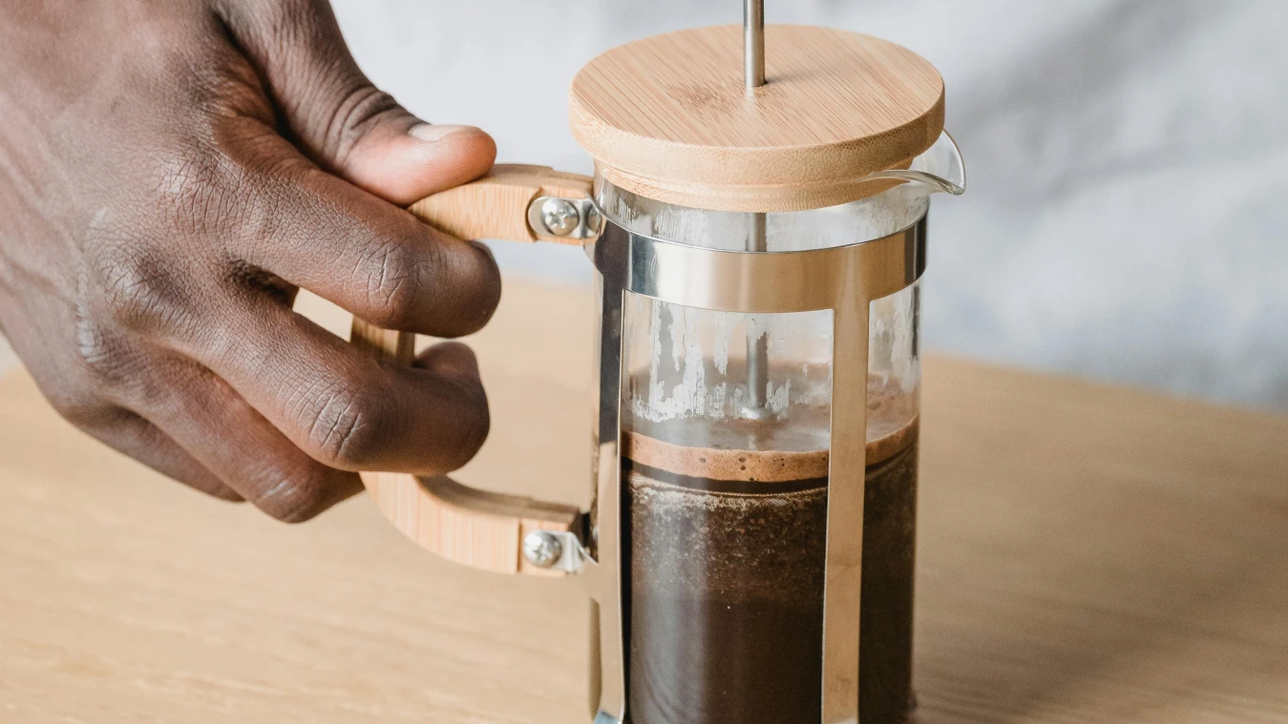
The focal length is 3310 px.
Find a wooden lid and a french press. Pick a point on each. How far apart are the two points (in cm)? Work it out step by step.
Wooden lid: pixel (761, 131), depth ≈ 74.8 cm
French press: pixel (732, 395), depth ≈ 78.2 cm
Difference across the image ≈ 6.5 cm
Depth difference = 78.2 - 74.8 = 3.4 cm
Total distance = sqrt(difference across the image^2 + depth difference^2) = sqrt(6.5^2 + 3.4^2) = 7.3 cm
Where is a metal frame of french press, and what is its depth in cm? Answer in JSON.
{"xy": [842, 480], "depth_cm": 76.0}
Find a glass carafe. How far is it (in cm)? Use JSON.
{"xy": [761, 503], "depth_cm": 76.1}
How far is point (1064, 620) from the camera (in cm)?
87.2
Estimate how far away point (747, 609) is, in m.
0.769
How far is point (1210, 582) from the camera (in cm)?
88.9
